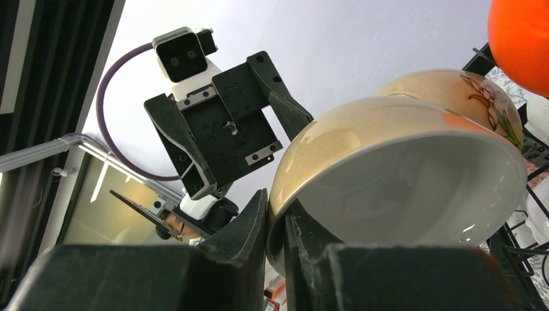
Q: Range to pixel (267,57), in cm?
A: 27.4 centimeters
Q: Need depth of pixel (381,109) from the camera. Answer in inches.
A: 4.2 inches
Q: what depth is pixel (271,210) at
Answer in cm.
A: 11.2 centimeters
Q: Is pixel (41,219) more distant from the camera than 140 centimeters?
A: yep
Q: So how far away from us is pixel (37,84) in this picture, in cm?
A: 184.9 centimeters
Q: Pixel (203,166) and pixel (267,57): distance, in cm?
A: 13.8 centimeters
